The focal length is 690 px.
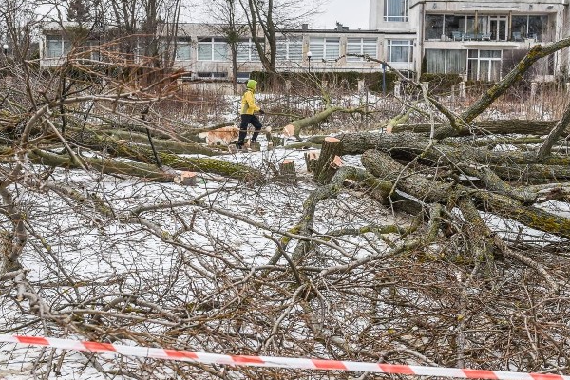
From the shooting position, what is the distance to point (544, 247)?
521 cm

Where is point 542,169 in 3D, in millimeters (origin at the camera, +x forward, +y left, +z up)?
(6409, -2407, 191)

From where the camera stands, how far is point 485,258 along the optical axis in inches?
186

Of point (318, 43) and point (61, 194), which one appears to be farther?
point (318, 43)

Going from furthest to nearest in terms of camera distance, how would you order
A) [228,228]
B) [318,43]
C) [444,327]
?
[318,43] > [228,228] > [444,327]

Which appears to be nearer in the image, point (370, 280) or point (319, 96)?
point (370, 280)

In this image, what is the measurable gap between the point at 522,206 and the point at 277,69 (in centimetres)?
2234

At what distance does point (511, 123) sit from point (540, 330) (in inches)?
212

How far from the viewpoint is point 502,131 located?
8140mm

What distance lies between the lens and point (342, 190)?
6336 millimetres

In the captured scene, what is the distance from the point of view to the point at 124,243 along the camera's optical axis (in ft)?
17.4

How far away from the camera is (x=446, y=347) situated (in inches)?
137

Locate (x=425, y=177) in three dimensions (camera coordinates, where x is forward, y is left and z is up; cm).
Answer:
(644, -131, 12)

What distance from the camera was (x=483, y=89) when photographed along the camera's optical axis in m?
17.5

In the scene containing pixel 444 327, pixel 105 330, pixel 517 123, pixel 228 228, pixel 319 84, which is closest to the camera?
pixel 105 330

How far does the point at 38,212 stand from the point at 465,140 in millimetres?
4558

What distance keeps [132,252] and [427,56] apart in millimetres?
34747

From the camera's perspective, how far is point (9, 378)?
333 centimetres

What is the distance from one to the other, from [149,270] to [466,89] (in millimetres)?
14366

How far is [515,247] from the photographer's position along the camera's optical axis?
5149 mm

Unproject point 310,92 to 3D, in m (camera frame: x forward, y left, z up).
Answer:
(14.80, -0.54, 2.10)

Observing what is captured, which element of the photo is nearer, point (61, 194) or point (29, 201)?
point (61, 194)

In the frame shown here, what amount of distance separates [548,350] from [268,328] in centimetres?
138
